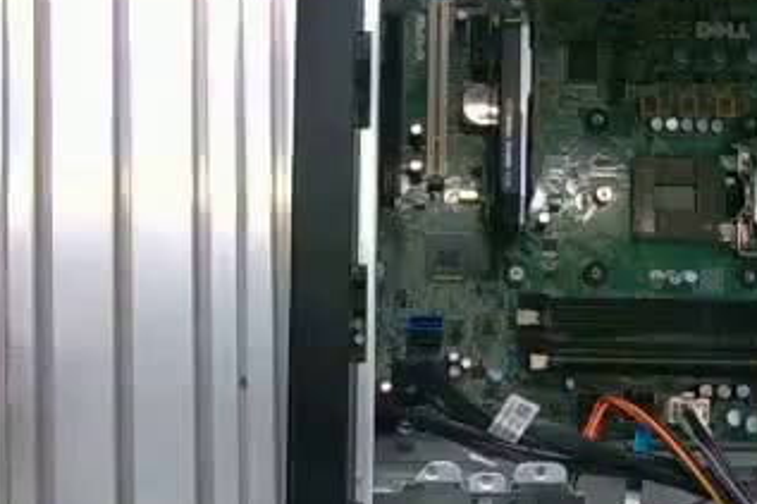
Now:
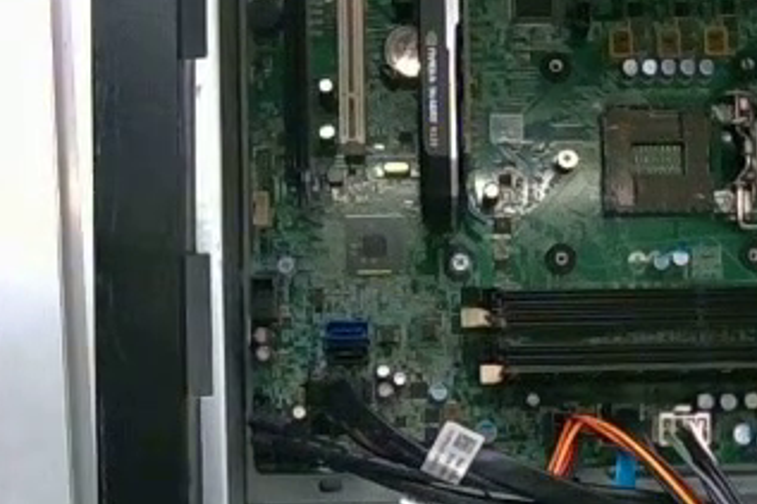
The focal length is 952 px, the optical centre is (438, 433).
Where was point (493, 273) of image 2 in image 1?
[541, 282]
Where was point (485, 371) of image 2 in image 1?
[535, 359]
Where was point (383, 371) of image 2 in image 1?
[453, 356]
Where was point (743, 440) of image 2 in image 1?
[735, 423]
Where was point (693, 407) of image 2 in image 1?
[696, 394]
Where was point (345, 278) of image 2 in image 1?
[423, 282]
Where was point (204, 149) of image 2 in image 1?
[365, 191]
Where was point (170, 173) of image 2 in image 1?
[345, 208]
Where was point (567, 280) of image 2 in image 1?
[599, 290]
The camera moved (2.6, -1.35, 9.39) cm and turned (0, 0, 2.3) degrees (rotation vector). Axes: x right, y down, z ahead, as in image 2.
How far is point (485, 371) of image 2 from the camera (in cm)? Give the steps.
Same point in image 1: (535, 359)
Lens distortion: small
Without the rotation = (535, 359) rotated by (0, 0, -2.3) degrees = (532, 355)
Disparity in x = 532 - 485 = 47 px
Pixels from centre = 532 - 438 = 94 px
Depth = (focal length * move right - pixels from centre * move ahead) / disparity = (952 * 2.6 - 94 * 9.39) / 47 = (2475.2 - 882.66) / 47 = 1592.54 / 47 = 33.9 cm
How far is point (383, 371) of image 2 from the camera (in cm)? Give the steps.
Same point in image 1: (453, 356)
Lens distortion: small
Without the rotation = (453, 356) rotated by (0, 0, -2.3) degrees = (450, 355)
Disparity in x = 450 - 383 = 67 px
Pixels from centre = 450 - 438 = 12 px
Depth = (focal length * move right - pixels from centre * move ahead) / disparity = (952 * 2.6 - 12 * 9.39) / 67 = (2475.2 - 112.68) / 67 = 2362.52 / 67 = 35.3 cm
